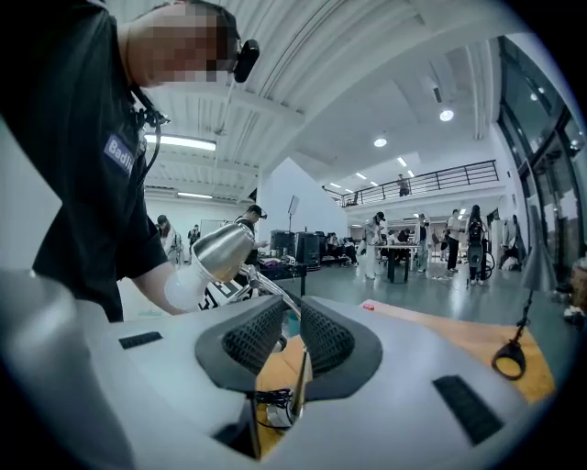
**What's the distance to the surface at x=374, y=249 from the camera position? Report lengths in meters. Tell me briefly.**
From where the picture was taken, the surface at x=374, y=249 is about 2.909 m away.

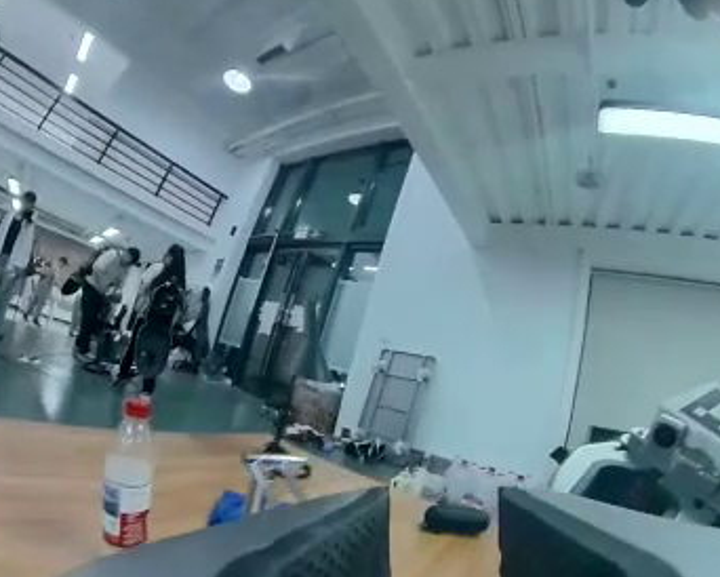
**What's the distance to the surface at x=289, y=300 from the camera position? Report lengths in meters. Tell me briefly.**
From where the picture was taken, the surface at x=289, y=300 is about 5.151 m away.

